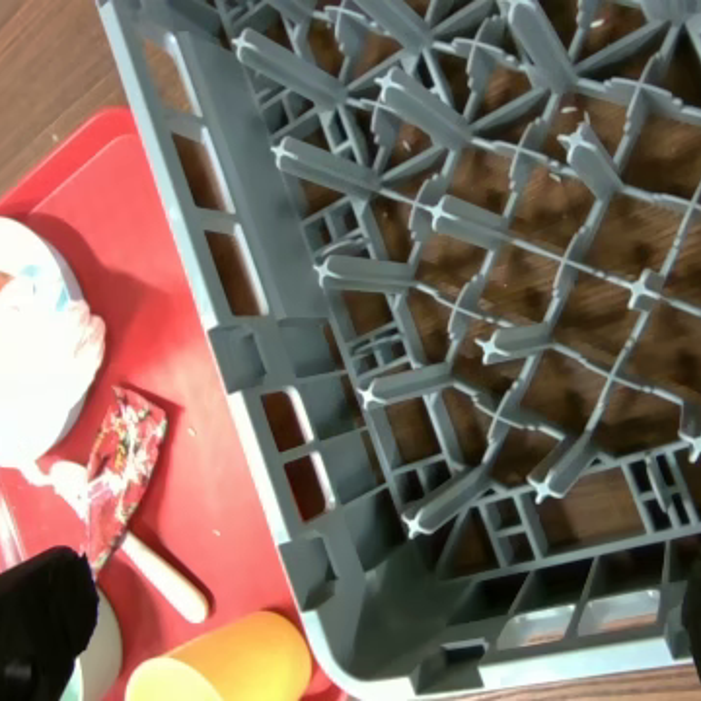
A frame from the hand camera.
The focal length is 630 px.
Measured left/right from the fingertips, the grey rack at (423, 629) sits 1.6cm right.
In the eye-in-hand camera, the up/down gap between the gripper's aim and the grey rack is 15.6cm down.
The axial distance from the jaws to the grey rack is 12.8cm.
